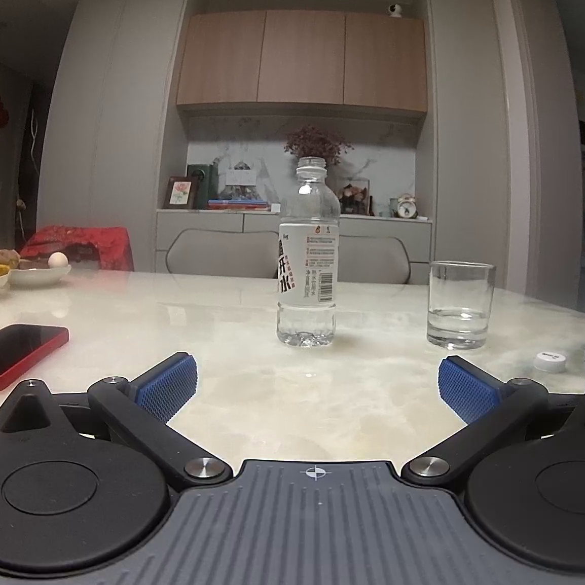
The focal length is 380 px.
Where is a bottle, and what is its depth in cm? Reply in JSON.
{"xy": [309, 222], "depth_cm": 33.7}
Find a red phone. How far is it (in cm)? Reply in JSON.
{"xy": [30, 348], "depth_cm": 23.6}
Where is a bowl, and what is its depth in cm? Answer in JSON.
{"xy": [19, 277], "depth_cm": 51.0}
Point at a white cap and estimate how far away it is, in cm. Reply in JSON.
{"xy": [548, 361], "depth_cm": 27.6}
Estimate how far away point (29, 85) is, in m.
2.478
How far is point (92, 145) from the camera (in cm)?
159.0
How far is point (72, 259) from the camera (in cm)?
122.4
